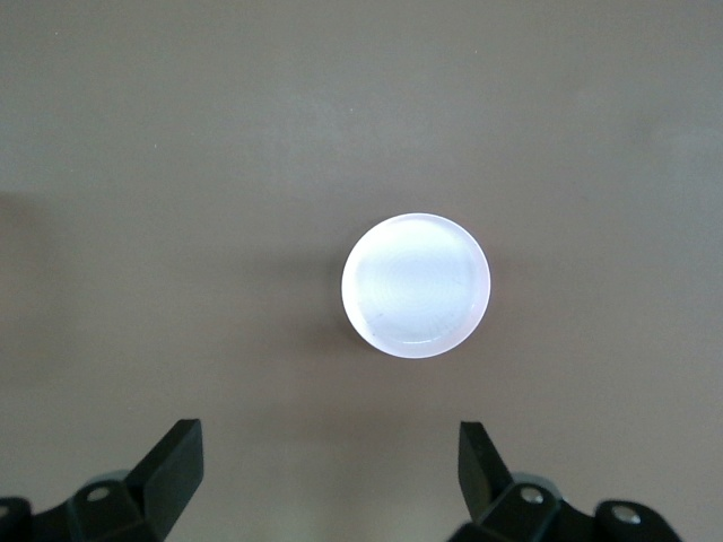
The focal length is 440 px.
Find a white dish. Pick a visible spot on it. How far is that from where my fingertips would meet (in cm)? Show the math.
Where the fingertips would meet: pixel (335, 432), depth ≈ 16.4 cm
White dish: pixel (415, 281), depth ≈ 56.0 cm
Ahead = object depth − fingertip depth = 56.0 − 16.4 = 39.6 cm
Right of the fingertips ≈ 7.6 cm
Down from the fingertips ≈ -4.9 cm
Straight-line distance = √(ahead² + right² + down²) = √(39.6² + 7.6² + (-4.9)²) = 40.6 cm
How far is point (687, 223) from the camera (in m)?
0.552
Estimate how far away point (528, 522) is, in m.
0.096
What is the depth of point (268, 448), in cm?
60.5
